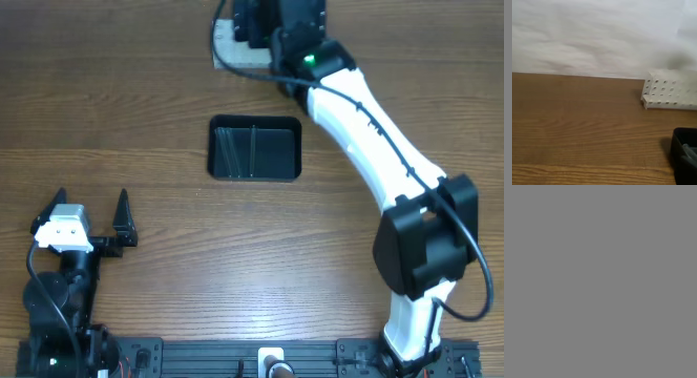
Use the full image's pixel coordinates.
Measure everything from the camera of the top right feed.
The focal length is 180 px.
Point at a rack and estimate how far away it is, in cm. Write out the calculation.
Position in the image: (681, 91)
Endpoints: (681, 70), (682, 109)
Span in the image = √((682 − 681)² + (109 − 70)²) = 39 px
Real span ≈ 10.4 cm
Depth = focal length × real span / span in the image = 180 × 10.4 / 39 = 48.0 cm
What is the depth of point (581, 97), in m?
0.504
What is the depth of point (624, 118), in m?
0.434
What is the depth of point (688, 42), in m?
0.580
